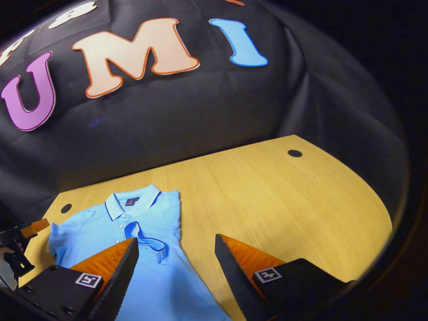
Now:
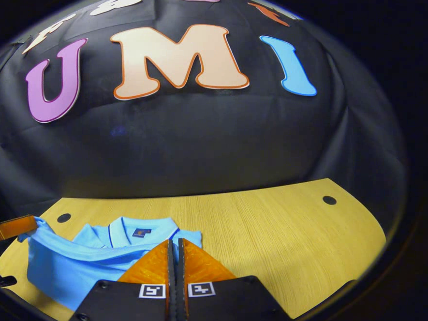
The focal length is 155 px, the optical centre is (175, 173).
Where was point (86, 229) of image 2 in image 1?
[87, 211]
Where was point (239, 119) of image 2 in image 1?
[194, 95]
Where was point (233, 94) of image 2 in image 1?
[187, 75]
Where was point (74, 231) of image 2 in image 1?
[77, 216]
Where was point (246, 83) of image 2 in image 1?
[197, 64]
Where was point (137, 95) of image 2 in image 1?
[106, 92]
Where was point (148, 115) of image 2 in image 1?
[117, 106]
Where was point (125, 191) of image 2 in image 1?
[112, 172]
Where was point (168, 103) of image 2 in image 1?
[132, 93]
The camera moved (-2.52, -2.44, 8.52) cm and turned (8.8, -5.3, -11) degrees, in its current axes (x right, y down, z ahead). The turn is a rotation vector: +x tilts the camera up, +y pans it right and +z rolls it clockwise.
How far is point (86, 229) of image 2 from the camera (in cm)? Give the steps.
Match in image 1: (87, 211)
Lens distortion: too large to triangulate
Depth ~ 32.8 cm
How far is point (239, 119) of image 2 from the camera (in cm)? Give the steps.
Match in image 1: (194, 95)
Lens distortion: too large to triangulate
Depth ~ 37.1 cm
